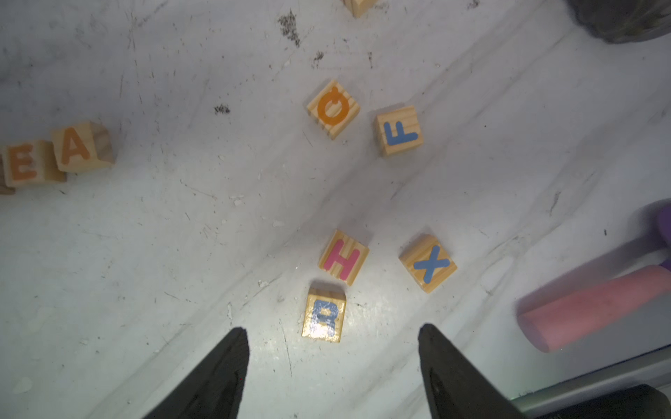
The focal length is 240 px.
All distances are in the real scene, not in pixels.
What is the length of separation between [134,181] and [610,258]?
39.7 centimetres

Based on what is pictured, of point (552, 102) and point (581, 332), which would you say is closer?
point (581, 332)

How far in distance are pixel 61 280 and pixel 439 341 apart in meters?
0.275

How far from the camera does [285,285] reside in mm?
190

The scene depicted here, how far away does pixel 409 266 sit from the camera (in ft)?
0.585

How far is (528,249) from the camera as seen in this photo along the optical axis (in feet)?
0.639

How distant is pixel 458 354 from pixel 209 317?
0.183 meters

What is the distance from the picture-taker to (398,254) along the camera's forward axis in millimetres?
193

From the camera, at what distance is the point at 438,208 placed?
194 millimetres

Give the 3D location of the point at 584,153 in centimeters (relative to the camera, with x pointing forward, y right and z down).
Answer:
(19.7, 21.3, -4.0)

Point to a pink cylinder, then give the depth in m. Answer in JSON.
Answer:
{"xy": [596, 308], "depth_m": 0.168}

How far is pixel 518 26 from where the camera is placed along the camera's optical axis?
199 millimetres

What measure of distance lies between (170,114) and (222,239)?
10.4 centimetres

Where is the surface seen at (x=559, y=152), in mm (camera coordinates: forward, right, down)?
(197, 191, -41)

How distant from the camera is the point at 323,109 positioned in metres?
0.180

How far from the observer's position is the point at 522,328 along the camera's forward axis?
188mm

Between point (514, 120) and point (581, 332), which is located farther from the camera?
point (514, 120)
